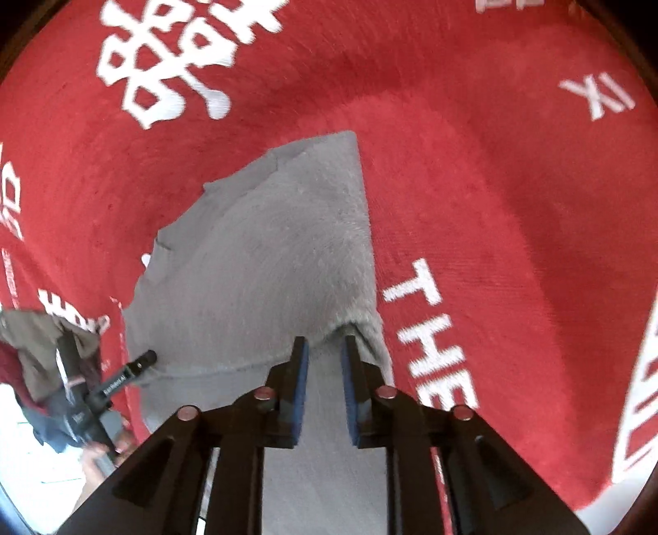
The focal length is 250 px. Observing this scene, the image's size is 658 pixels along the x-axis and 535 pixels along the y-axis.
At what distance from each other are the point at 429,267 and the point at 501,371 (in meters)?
0.09

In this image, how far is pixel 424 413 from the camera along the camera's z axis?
0.245 feet

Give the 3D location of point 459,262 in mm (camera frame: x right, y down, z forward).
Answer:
(94, -11, 156)

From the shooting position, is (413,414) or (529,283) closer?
(413,414)

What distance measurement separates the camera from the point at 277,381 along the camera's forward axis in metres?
0.09

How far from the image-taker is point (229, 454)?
0.178ft

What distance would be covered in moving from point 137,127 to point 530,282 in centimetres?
35.6

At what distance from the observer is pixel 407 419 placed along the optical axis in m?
0.07

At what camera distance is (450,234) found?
16.1 centimetres

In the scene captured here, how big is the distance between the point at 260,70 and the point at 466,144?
180 millimetres

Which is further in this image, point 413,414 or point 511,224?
point 511,224

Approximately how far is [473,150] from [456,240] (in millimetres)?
82

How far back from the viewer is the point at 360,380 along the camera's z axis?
0.295 feet

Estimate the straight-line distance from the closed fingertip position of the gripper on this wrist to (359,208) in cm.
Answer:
10.0

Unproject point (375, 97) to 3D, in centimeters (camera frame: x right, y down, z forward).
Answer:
(5.0, -17.3, 19.3)

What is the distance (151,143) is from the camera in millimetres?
181

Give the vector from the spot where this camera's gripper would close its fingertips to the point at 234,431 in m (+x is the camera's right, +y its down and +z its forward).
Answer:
(-0.028, 0.010, -0.066)

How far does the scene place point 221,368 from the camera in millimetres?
199

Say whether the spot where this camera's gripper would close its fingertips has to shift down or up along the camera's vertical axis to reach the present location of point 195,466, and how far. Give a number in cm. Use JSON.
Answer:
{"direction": "down", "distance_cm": 2.0}

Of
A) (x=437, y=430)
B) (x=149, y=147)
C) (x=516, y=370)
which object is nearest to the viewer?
(x=437, y=430)

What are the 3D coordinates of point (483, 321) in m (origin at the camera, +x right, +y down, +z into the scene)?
(0.109, 0.029, 0.145)

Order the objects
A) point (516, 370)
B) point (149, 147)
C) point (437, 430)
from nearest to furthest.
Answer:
point (437, 430) < point (516, 370) < point (149, 147)

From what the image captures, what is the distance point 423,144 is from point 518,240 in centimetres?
10.7

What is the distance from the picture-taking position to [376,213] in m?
0.18

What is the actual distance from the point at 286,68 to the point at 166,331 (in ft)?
0.96

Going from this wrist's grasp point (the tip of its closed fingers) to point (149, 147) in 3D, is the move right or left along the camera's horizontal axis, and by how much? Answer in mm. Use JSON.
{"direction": "left", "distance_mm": 176}

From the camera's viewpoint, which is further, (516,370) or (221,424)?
(516,370)
